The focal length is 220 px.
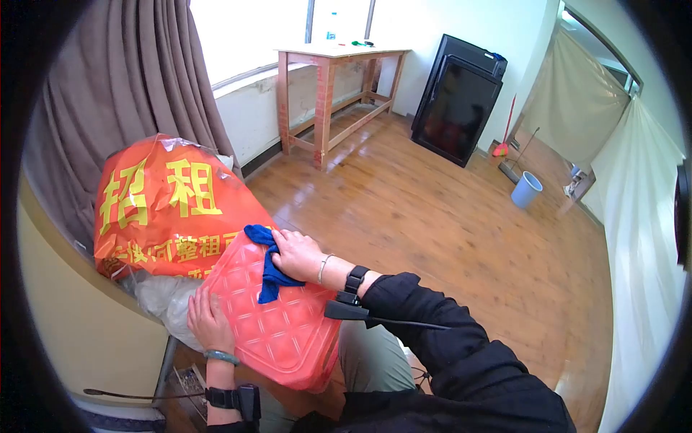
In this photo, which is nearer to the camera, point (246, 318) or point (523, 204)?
point (246, 318)

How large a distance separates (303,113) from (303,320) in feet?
4.26

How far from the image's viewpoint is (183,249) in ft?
1.52

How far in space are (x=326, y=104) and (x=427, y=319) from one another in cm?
100.2

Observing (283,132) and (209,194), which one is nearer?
(209,194)

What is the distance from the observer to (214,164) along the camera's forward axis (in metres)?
0.59

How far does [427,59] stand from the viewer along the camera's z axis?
1401 millimetres

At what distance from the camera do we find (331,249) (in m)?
1.02

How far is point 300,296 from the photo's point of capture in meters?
0.40

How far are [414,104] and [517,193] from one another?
115.2 cm

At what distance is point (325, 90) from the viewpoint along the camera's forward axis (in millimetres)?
915

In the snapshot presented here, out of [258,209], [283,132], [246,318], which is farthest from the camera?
[283,132]

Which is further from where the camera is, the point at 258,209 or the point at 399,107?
the point at 399,107

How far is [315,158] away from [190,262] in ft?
2.98

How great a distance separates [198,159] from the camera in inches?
20.45

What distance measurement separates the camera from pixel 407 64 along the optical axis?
1518mm

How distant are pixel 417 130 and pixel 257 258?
164.7 cm

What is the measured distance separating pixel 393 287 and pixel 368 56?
4.307ft

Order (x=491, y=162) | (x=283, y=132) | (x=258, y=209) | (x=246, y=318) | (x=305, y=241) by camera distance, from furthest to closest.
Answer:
(x=491, y=162) → (x=283, y=132) → (x=258, y=209) → (x=305, y=241) → (x=246, y=318)

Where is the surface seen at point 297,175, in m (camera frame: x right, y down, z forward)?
(-0.335, -0.232, 1.270)

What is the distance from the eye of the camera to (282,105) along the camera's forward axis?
106.8 centimetres

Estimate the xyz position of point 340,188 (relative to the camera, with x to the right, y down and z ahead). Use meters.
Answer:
(-0.074, -0.148, 1.256)

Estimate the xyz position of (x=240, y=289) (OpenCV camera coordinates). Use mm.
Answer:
(-223, 148, 381)
